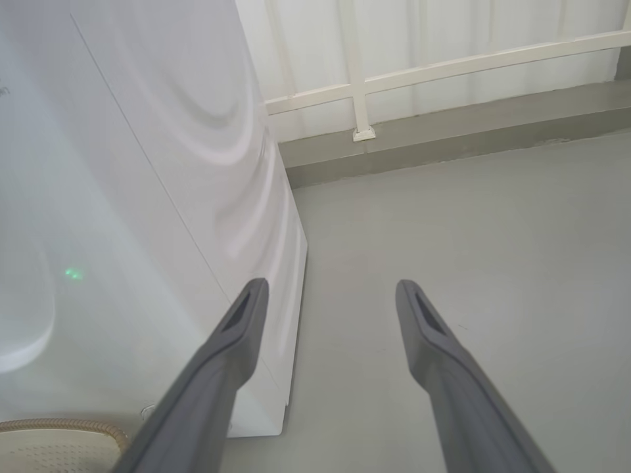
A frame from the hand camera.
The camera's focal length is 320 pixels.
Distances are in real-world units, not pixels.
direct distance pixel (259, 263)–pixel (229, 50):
29.7cm
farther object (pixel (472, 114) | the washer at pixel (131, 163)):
Pixel (472, 114)
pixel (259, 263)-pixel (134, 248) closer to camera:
Pixel (134, 248)
